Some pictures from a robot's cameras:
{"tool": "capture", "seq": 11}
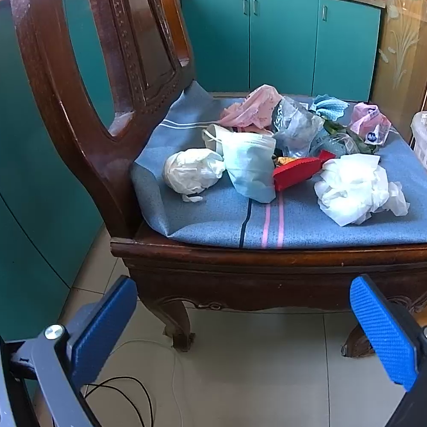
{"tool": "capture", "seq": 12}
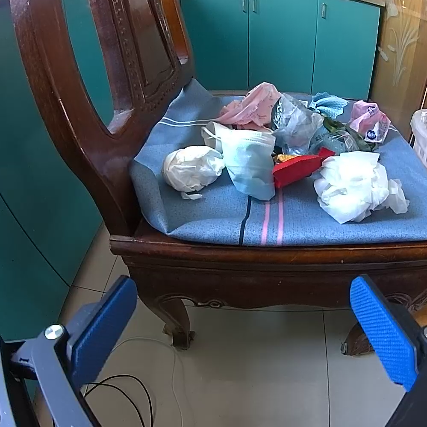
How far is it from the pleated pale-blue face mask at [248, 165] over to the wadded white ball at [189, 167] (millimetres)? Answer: 67 mm
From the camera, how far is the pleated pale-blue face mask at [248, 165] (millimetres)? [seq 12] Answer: 265 mm
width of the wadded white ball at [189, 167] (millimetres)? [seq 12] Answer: 62 mm
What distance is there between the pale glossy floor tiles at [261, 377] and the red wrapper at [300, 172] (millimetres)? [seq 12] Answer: 470 mm
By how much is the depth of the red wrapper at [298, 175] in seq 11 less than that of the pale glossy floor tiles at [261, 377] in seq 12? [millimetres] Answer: 224 mm
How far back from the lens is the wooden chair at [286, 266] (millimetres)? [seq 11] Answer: 246 mm
